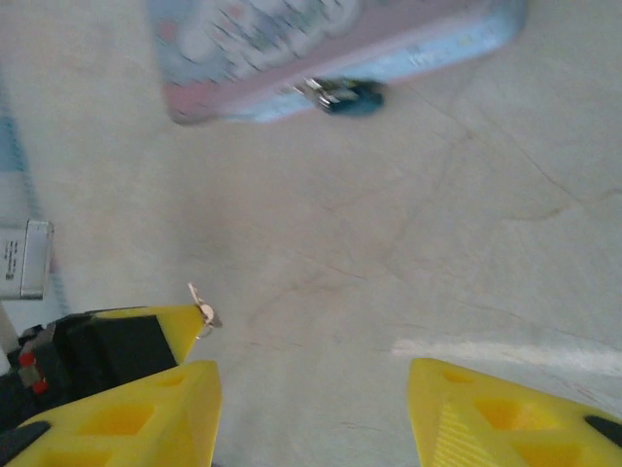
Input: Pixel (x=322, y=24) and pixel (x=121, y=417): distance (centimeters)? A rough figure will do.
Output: 14 centimeters.
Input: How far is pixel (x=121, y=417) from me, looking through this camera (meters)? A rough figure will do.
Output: 0.07 meters.
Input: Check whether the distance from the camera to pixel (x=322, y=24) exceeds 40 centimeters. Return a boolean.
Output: False
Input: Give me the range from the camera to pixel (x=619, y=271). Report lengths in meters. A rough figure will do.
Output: 0.17 meters.
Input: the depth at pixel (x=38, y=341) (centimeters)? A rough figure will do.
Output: 19 centimeters.
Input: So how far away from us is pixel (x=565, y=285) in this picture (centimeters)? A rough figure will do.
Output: 18 centimeters.
